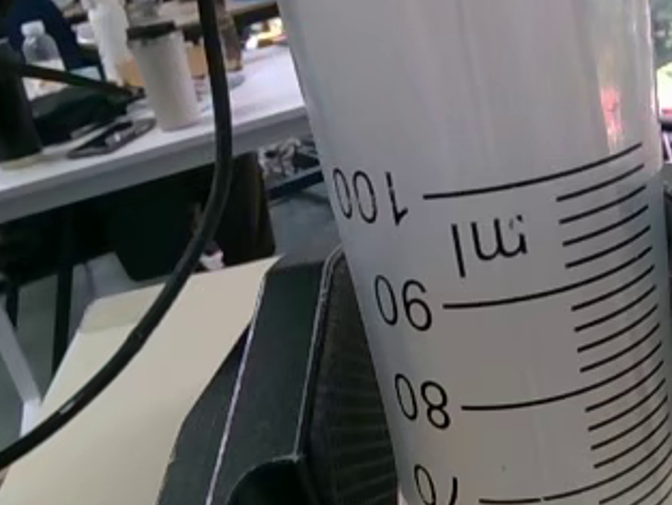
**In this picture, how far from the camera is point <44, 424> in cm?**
29.8 cm

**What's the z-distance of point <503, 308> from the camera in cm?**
7.2 cm

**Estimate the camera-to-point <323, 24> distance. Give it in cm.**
7.3 cm

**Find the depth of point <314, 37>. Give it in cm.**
7.4 cm

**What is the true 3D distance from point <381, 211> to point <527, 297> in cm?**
1.5 cm

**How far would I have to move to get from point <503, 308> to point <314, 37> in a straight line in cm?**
2.9 cm

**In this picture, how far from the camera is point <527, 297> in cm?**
7.2 cm

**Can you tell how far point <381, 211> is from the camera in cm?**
7.5 cm

